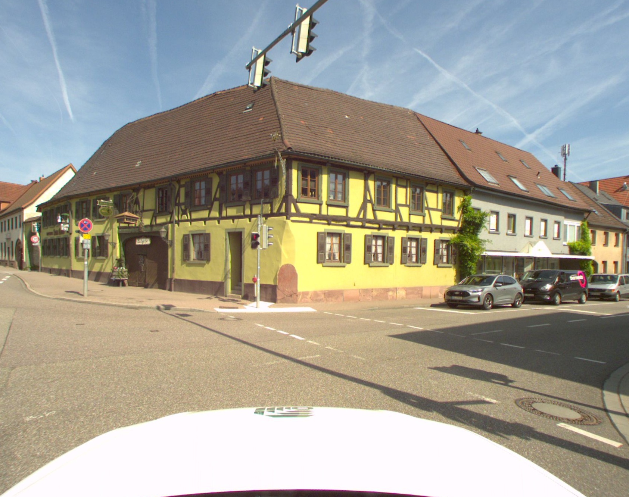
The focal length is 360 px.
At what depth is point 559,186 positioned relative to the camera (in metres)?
29.7

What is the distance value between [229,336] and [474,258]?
18.5 m

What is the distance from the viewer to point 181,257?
68.6 feet

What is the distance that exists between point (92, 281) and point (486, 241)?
968 inches

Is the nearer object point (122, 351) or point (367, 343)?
point (122, 351)

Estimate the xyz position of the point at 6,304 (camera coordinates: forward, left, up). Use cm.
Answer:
(1163, 1088, -194)

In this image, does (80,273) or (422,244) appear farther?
(80,273)

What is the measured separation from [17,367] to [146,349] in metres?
1.90

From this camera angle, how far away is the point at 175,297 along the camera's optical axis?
615 inches

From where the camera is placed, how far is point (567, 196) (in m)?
28.6

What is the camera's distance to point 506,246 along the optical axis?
24.4 metres

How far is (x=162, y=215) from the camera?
19.8 m

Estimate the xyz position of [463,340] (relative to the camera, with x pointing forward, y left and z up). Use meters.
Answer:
(8.51, -3.32, -2.09)

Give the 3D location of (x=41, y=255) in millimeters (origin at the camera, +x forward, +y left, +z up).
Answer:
(30325, 24754, -536)

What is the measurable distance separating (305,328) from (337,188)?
8.87 meters

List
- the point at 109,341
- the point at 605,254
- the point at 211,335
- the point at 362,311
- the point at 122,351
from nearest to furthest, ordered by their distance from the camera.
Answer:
the point at 122,351 → the point at 109,341 → the point at 211,335 → the point at 362,311 → the point at 605,254

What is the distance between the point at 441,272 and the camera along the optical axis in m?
21.0

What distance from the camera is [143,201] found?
22.5 metres

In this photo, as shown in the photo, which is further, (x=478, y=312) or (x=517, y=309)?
(x=517, y=309)

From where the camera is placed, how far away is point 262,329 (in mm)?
9019

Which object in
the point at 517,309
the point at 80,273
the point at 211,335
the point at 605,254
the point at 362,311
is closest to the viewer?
the point at 211,335

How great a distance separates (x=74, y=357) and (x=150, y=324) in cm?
356

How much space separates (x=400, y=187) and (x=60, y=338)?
1649 cm
